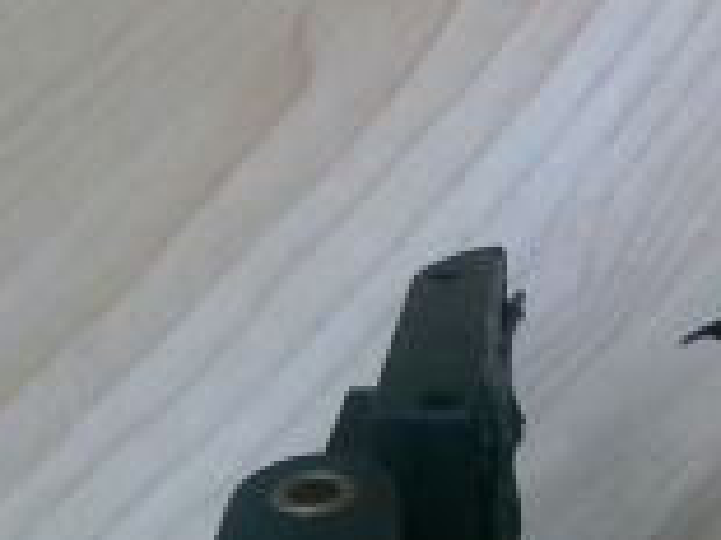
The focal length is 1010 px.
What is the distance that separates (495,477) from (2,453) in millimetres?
106

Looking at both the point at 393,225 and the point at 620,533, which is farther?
the point at 393,225

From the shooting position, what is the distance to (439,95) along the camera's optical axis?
17.4cm

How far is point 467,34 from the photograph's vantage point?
17.8 cm

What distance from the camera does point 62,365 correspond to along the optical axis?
171 millimetres

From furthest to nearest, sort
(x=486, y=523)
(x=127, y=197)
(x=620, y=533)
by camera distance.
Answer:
(x=127, y=197), (x=620, y=533), (x=486, y=523)

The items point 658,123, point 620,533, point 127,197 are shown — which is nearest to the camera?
point 620,533

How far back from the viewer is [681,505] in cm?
13.0

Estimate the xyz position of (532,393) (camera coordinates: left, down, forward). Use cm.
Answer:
(-2.5, 1.8, 14.4)

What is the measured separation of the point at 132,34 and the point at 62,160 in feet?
0.091

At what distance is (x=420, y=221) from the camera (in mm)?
164

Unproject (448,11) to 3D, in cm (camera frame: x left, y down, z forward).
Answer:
(-1.6, -4.5, 18.2)

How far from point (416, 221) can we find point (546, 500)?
0.167 ft

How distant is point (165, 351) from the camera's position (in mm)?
167

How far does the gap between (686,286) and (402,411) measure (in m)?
0.078

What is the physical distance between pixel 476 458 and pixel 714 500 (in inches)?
2.56

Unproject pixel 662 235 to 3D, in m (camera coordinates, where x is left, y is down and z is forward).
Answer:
(-0.046, -0.005, 0.149)

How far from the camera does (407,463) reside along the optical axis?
3.16 inches

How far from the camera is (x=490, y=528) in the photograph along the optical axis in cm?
8.1

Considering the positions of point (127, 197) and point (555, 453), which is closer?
point (555, 453)

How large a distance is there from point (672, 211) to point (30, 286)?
106 mm

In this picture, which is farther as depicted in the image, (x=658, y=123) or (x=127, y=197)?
(x=127, y=197)

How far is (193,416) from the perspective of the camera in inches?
6.30
